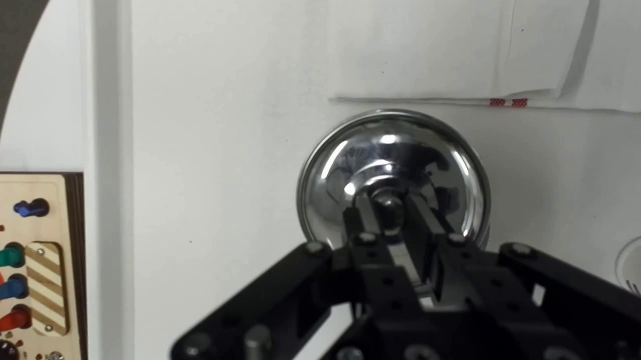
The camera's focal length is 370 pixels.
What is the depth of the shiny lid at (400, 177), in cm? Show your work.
Real size ≈ 9.5 cm
Opposite edges: (299, 179), (486, 177)
Apparent size = √((486 − 299)² + (179 − 177)²) = 187 px
Distance from the camera = focal length × real size ÷ apparent size = 370 × 9.5 ÷ 187 = 18.8 cm
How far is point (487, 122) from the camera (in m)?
0.266
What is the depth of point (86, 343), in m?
0.325
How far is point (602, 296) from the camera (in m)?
0.100
